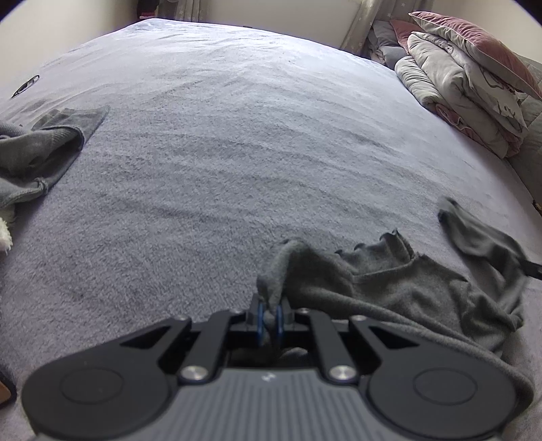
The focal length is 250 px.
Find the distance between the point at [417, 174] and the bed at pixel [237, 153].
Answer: Roughly 293 mm.
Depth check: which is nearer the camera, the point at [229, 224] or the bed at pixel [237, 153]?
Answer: The point at [229, 224].
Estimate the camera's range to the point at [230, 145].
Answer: Roughly 282 mm.
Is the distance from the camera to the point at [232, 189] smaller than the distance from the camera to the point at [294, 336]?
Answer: No.
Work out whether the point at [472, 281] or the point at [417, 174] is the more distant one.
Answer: The point at [417, 174].
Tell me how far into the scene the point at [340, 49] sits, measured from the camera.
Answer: Roughly 1792 mm.
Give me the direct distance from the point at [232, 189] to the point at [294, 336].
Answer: Roughly 172 mm.
